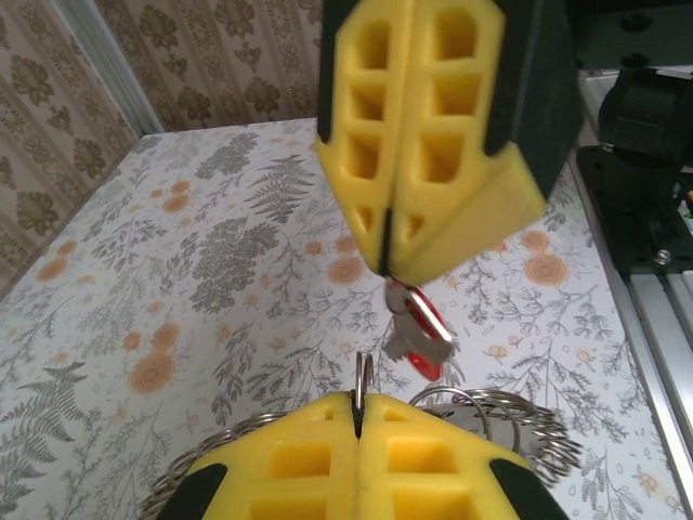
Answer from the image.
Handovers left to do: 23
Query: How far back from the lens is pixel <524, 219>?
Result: It's roughly 3.9 inches from the lens.
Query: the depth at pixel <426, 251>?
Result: Pixel <426, 251> sits about 3.7 inches away.
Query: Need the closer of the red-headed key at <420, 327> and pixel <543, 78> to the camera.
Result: The closer one is pixel <543, 78>.
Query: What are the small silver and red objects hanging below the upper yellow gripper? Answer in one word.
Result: Keys
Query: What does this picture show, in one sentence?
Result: Two yellow-and-black robot grippers are above a floral-patterned surface, with silver and red keys below the upper one and metal rings by the lower one.
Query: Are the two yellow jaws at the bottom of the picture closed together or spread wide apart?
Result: The two yellow jaws at the bottom are closed together.
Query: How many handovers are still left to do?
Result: 23 handovers
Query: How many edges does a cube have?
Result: Twelve edges
